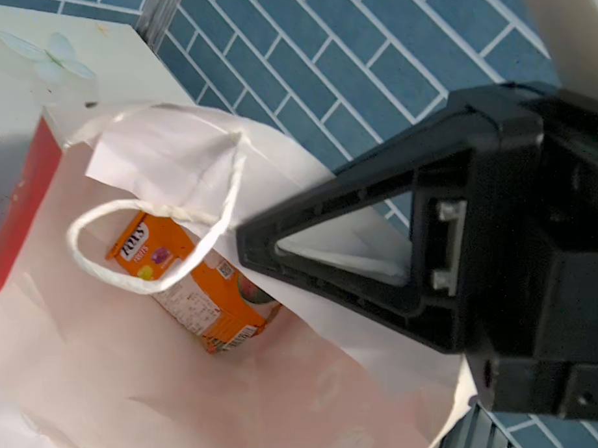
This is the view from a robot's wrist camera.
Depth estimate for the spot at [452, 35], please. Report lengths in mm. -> Roughly 620 millimetres.
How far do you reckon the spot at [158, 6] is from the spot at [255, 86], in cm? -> Roughly 20.5 centimetres.
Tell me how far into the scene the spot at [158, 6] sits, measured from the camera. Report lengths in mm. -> Roughly 736 millimetres.
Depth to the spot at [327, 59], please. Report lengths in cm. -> Roughly 67.8 centimetres.
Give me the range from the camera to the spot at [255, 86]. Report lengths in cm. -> Roughly 72.5 centimetres.
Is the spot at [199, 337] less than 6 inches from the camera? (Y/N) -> N.
